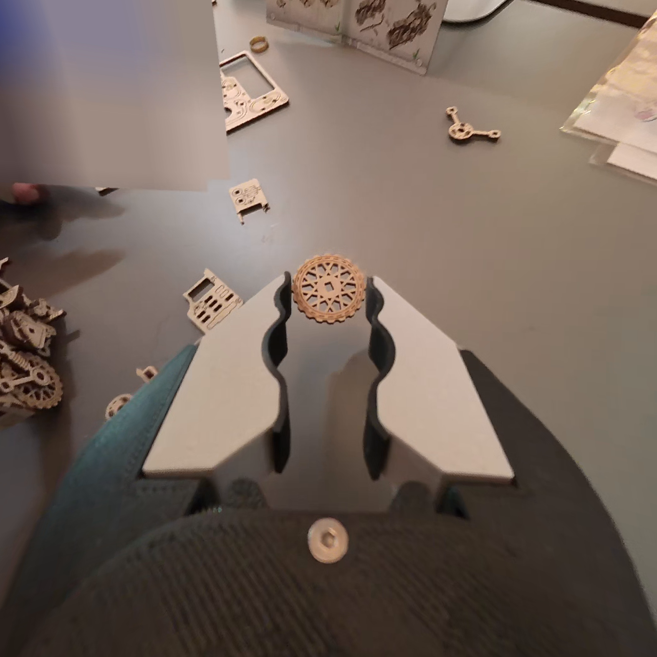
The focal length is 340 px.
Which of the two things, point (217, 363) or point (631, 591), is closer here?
point (631, 591)

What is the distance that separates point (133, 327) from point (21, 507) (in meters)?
0.099

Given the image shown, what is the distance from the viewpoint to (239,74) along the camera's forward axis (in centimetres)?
28.6

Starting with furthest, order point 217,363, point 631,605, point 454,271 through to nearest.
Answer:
point 454,271, point 217,363, point 631,605

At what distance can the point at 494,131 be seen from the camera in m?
0.218

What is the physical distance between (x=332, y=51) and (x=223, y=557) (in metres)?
0.364

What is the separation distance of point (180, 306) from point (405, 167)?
0.172 m

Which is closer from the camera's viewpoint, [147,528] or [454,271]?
[147,528]

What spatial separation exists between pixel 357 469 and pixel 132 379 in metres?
0.131

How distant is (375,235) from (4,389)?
0.657ft

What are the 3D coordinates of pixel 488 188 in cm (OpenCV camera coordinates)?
(10.1, -8.9, 20.6)

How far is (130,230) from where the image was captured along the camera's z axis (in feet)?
0.761

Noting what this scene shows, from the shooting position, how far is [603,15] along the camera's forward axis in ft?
0.839

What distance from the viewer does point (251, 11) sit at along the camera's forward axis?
328mm

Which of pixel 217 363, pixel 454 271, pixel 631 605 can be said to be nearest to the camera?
pixel 631 605

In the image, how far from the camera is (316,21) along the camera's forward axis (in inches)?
11.12

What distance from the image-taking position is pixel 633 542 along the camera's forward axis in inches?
5.29

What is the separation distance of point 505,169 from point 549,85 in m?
0.091

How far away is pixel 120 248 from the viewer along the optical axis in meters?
0.226

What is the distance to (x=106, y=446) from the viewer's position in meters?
0.069

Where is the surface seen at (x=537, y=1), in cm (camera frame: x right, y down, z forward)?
(18.1, -28.5, 27.4)

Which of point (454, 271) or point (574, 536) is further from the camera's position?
point (454, 271)

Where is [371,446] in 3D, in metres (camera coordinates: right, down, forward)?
(0.010, 0.027, 0.082)
